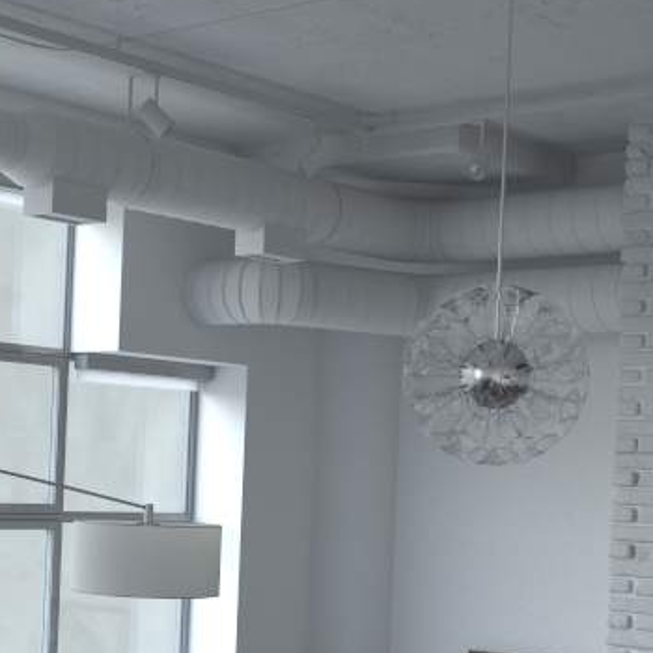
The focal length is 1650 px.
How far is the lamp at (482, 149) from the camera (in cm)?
695.2
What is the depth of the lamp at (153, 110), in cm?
634.0
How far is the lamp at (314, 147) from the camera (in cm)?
704.8
